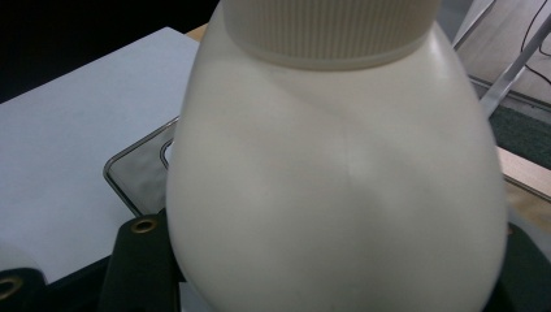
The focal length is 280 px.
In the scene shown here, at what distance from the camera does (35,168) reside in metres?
0.268

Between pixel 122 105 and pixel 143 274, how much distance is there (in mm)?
309

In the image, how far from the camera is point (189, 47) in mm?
396

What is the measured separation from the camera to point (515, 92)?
4.086 feet

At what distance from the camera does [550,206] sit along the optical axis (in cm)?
21.4

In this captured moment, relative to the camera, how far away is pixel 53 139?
291 mm

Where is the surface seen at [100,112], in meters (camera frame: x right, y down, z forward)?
(-0.196, -0.048, 0.315)

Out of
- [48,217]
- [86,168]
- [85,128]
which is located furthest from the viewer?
[85,128]

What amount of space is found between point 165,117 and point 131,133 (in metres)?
0.038

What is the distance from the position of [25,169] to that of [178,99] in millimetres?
160

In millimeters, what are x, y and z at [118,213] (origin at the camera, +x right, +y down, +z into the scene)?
(-131, 49, 236)

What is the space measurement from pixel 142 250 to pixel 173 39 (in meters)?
0.408

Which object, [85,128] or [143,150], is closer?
[143,150]

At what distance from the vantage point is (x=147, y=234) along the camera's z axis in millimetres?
75

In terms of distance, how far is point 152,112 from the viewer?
0.314 metres

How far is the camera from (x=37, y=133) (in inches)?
11.70

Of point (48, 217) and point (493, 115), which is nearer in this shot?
point (48, 217)

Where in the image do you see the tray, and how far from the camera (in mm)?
(139, 173), 176 mm
